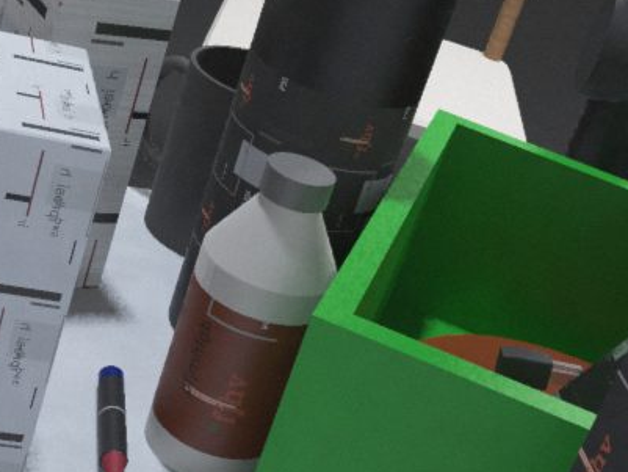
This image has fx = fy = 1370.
(1) I'd like to know the distance between the point at (x=395, y=91) and the plug at (x=534, y=367). I need it in centimeters. Round it. Don't use digits.
Solution: Fourteen centimetres.
(2) Which sits closer to the camera, the point at (x=154, y=449) or the point at (x=503, y=30), in this frame?
Solution: The point at (x=154, y=449).
(3) Estimate depth: the point at (x=573, y=179). I need it in centimeters. Round it. Don't use digits.
Solution: Seventy-seven centimetres.
(4) Can you tell how far the plug at (x=534, y=367) is from the camera (centimeters)? Round it. Don't use digits.
Solution: Sixty-four centimetres.
(5) Depth to the point at (x=545, y=157), please. I need it in centimeters. Round it. Don't use digits.
Solution: Seventy-seven centimetres.
(6) Which is closer to the camera if you compare the point at (x=392, y=378) and the point at (x=54, y=397)?
Solution: The point at (x=392, y=378).
